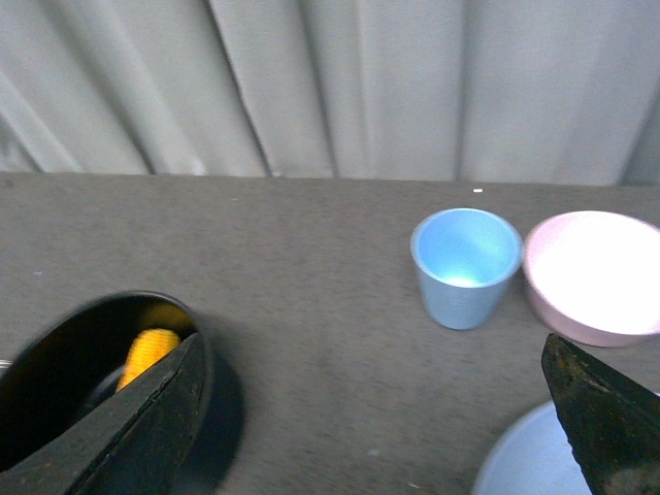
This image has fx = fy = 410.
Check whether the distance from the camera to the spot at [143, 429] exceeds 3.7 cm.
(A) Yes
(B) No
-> (A) Yes
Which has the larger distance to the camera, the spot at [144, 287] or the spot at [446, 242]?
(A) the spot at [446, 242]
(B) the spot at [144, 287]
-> (B) the spot at [144, 287]
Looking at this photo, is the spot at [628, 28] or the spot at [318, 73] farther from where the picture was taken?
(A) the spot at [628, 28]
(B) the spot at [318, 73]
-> (B) the spot at [318, 73]
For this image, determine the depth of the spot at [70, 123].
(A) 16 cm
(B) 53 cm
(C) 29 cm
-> (B) 53 cm
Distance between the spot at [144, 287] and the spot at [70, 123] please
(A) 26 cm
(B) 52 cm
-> (A) 26 cm
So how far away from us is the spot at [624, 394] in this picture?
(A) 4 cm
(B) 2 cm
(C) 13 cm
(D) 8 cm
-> (D) 8 cm
